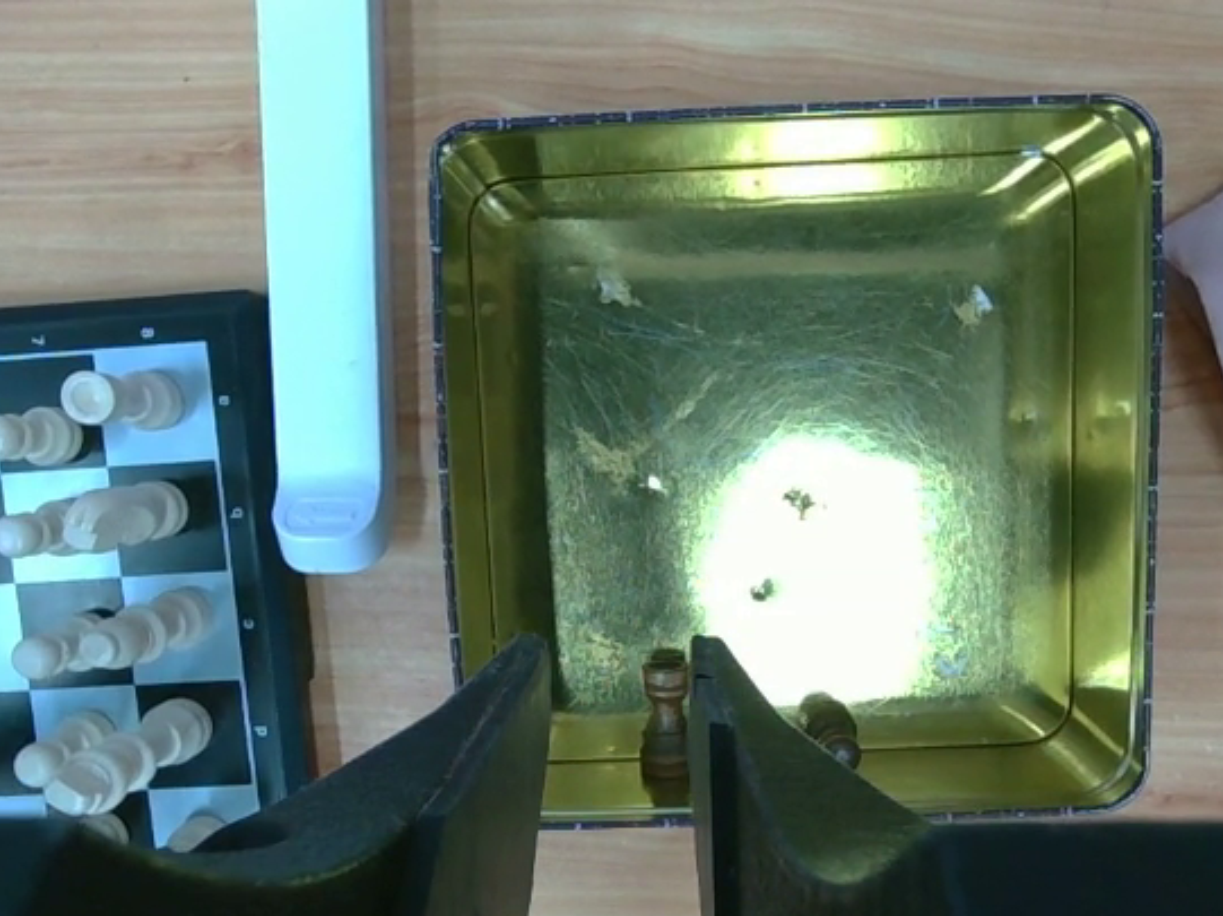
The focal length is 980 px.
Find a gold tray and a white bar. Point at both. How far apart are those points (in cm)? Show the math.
Gold tray: at (801, 326), depth ≈ 27.4 cm
White bar: at (322, 96), depth ≈ 25.4 cm
Gap across the image ≈ 14.1 cm
Depth gap = 27.4 - 25.4 = 2.0 cm
Distance = √(gap across the image² + depth gap²) = √(14.1² + 2.0²) = 14.2 cm
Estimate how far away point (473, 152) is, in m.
0.228
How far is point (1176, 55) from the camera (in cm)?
26.7
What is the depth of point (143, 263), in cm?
28.1
